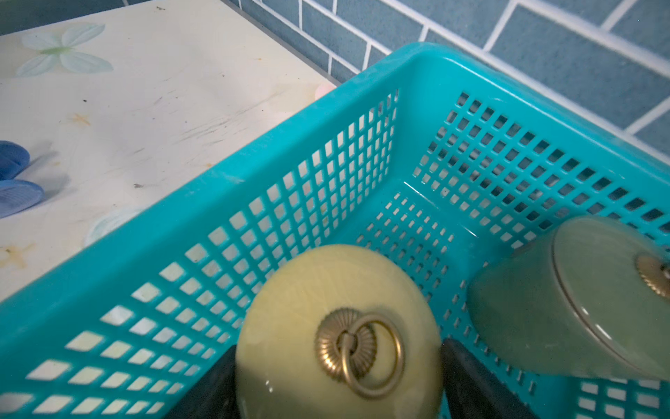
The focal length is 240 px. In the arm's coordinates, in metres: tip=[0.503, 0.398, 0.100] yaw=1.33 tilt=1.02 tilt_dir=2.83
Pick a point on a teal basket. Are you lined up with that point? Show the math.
Teal basket: at (433, 164)
Going straight down, the gripper lands at: (338, 349)
Gap right in the picture ≈ 0.097 m
Gap up in the picture ≈ 0.150 m
Picture right, in the arm's axes = (cos(yaw), sin(yaw)) = (cos(1.33), sin(1.33)) = (0.238, 0.971)
Picture up, in the arm's axes = (-sin(yaw), cos(yaw)) = (-0.971, 0.238)
Move = gap right × picture right + gap up × picture up = 0.097 × (0.238, 0.971) + 0.150 × (-0.971, 0.238) = (-0.123, 0.130) m
Goal = tip + move = (0.503, 0.398) + (-0.123, 0.130) = (0.380, 0.528) m
Length of the move = √((-0.123)² + 0.130²) = 0.179 m
Lined up (within 0.02 m)? 0.179 ≥ 0.02, so no
